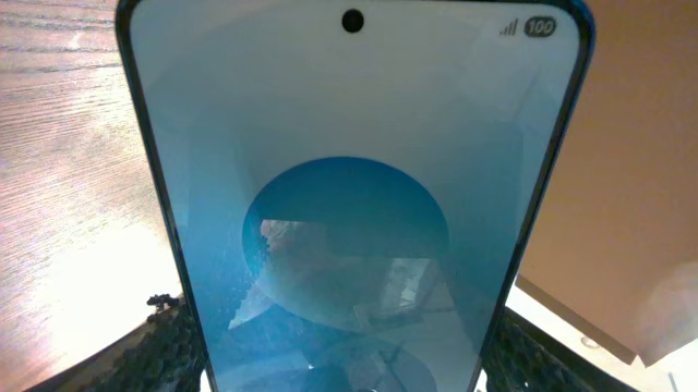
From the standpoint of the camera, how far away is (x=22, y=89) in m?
0.171

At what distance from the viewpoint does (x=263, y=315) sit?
3.40 inches

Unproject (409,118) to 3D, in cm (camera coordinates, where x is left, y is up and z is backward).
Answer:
(-1.1, 1.4, -6.4)

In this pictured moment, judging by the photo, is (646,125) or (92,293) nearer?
(92,293)

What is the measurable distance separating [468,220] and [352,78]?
3.7cm

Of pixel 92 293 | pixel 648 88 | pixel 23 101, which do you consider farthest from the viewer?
pixel 648 88

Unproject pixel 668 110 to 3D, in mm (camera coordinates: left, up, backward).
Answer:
(-585, 159, -645)

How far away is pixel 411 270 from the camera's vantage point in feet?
0.260

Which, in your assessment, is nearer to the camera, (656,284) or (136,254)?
(136,254)

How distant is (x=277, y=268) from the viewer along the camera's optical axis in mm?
80

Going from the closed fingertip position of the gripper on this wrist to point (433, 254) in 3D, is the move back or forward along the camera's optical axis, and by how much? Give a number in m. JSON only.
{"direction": "back", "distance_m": 0.018}

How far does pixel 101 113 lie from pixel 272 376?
0.660 feet

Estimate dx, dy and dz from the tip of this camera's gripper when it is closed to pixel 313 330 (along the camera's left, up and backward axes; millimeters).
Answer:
(8, 0, 7)

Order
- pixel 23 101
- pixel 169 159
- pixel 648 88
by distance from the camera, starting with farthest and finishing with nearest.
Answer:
1. pixel 648 88
2. pixel 23 101
3. pixel 169 159

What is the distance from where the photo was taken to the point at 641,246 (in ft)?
2.428

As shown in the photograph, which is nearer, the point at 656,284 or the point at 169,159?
the point at 169,159

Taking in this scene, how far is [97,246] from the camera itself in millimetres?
268

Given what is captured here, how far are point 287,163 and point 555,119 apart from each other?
0.050 meters

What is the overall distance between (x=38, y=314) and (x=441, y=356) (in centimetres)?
30.3

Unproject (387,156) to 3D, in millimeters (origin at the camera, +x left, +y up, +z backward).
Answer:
(-7, 8, -68)

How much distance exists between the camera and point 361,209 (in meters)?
0.073

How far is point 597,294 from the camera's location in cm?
80.8

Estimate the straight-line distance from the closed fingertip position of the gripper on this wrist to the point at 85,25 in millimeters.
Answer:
199

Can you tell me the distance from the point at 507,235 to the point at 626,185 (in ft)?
2.728

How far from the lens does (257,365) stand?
0.309 feet

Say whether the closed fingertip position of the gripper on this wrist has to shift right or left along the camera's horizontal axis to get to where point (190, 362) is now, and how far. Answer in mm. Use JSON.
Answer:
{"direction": "left", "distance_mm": 38}

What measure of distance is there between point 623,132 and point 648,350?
0.509 m
